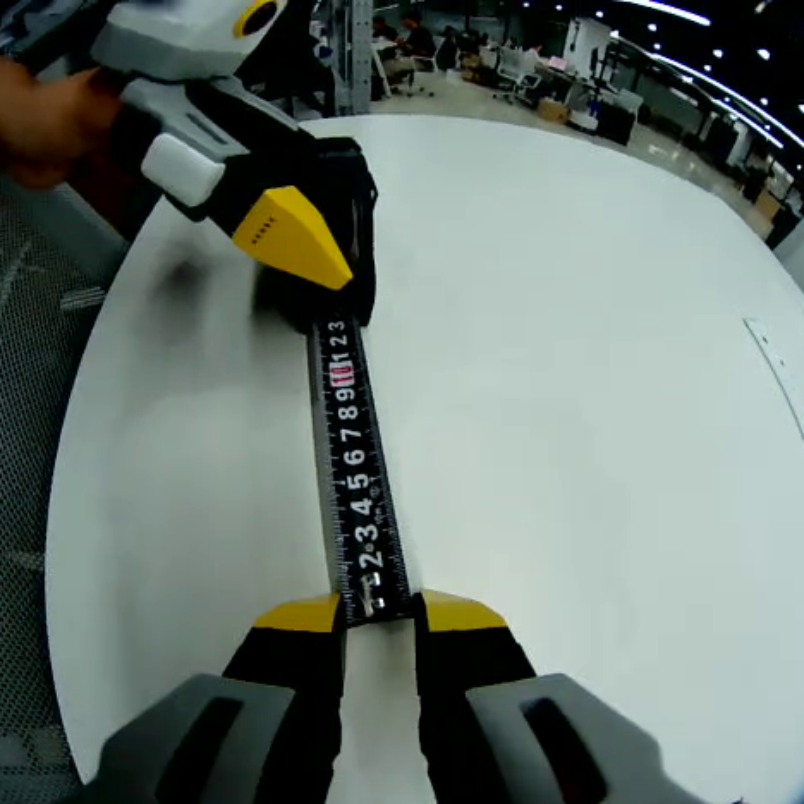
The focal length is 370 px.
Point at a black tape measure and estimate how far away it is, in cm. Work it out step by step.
Location: (358, 505)
Opposite edges: (319, 475), (384, 463)
Apparent size = √((384 - 319)² + (475 - 463)²) = 66 px
Physical size ≈ 2.5 cm
Distance from the camera = focal length · physical size / apparent size = 370 · 2.5 / 66 = 14.0 cm
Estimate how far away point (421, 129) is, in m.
0.35
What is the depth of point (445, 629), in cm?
8.2
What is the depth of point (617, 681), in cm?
10.2
